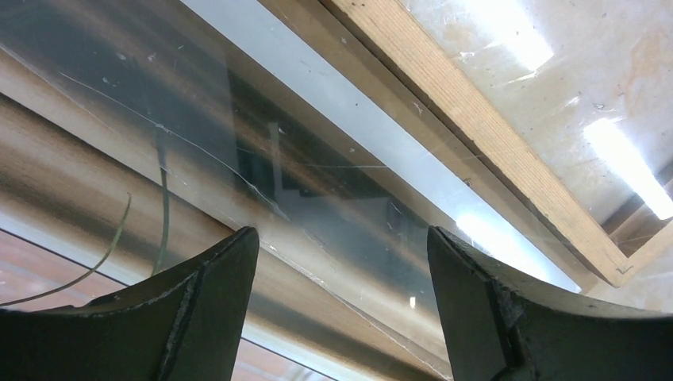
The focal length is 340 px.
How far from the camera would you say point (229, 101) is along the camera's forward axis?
131mm

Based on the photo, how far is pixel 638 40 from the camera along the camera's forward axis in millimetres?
156

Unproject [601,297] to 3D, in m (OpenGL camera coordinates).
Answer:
(0.163, -0.067, -0.214)

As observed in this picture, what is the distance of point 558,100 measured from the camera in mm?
160

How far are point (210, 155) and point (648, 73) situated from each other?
206 mm

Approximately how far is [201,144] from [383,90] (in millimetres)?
76

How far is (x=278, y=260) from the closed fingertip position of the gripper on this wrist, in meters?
0.034

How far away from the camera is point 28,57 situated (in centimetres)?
11.5

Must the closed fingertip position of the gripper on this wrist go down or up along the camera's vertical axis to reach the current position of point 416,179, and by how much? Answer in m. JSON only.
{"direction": "up", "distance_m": 0.024}

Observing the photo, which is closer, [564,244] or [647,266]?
[564,244]

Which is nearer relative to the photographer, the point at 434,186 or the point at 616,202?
the point at 434,186

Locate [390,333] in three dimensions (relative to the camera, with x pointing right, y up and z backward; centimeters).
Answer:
(2.7, -7.9, -18.9)

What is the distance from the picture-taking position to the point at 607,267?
17.8 centimetres

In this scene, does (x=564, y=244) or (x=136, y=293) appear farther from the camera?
(x=564, y=244)

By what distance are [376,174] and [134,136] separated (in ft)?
0.320

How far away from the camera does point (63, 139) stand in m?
0.125

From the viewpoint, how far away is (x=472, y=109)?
0.434 feet

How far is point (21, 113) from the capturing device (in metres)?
0.120

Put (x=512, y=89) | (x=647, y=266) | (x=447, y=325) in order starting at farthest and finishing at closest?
(x=647, y=266) > (x=512, y=89) > (x=447, y=325)

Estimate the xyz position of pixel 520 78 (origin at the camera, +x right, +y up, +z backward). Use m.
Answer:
(0.080, 0.050, -0.153)

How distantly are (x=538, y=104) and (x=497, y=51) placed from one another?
0.112ft

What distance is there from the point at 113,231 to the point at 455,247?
13.7cm

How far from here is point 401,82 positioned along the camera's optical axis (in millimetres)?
136

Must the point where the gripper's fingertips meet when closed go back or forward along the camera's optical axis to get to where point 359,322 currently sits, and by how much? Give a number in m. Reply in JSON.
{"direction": "forward", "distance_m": 0.033}

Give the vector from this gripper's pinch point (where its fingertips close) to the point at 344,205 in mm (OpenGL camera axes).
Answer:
(1, 13, -6)

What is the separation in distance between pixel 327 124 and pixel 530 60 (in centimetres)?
9.5

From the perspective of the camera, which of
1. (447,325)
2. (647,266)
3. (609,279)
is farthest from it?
(647,266)
